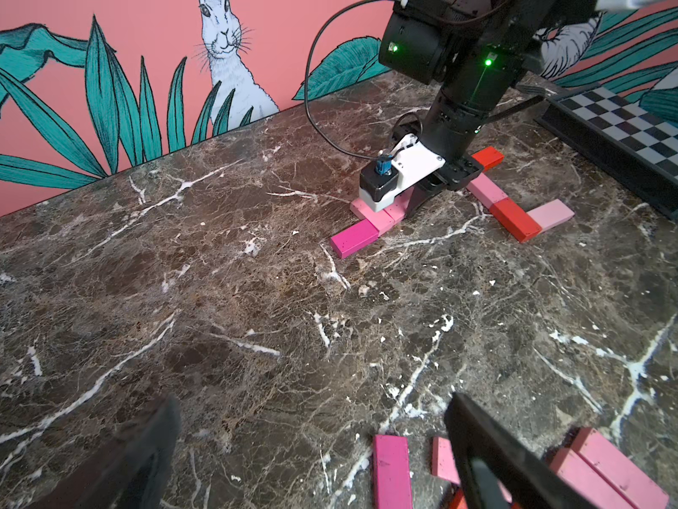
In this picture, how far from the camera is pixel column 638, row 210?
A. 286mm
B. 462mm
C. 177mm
B
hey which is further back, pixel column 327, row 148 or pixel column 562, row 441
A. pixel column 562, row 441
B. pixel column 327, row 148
B
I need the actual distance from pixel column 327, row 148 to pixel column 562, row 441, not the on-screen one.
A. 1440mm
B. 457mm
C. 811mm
B
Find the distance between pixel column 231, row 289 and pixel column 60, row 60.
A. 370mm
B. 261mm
A
